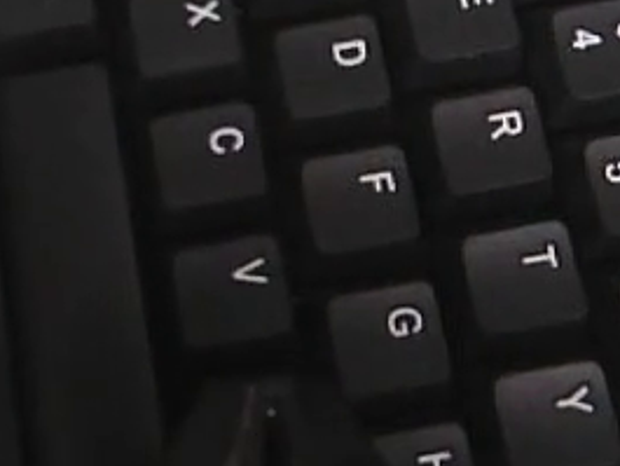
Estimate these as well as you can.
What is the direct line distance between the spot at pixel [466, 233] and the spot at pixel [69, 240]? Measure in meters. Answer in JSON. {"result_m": 0.054}
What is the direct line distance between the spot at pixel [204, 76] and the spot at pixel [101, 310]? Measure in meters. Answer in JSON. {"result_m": 0.036}
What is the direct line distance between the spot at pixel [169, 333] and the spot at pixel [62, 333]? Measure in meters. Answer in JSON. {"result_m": 0.014}
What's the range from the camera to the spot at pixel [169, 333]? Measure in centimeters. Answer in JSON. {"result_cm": 15.4}
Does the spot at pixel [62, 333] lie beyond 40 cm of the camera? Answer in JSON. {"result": false}
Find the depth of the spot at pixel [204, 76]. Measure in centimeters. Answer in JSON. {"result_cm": 16.0}
